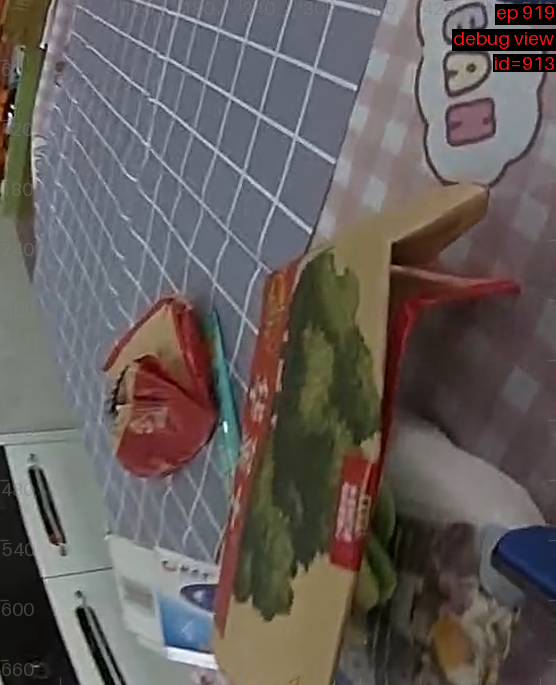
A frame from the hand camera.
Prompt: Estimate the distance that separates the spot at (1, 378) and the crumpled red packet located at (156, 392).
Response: Looks like 129.4 cm.

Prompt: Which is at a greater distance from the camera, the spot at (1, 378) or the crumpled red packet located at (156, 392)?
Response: The spot at (1, 378) is more distant.

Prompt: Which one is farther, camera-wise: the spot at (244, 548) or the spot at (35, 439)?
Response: The spot at (35, 439) is the farther one.

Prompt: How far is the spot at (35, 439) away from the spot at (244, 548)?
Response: I get 154.1 cm.

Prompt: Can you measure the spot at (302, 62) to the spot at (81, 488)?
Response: It's about 141.4 cm.

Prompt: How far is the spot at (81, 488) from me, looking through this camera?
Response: The depth is 150.8 cm.

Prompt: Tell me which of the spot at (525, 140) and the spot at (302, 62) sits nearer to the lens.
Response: The spot at (525, 140) is nearer the lens.

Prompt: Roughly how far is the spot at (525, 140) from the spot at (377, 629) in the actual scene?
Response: About 16.3 cm apart.

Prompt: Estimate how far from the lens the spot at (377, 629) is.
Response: Around 18.8 cm.

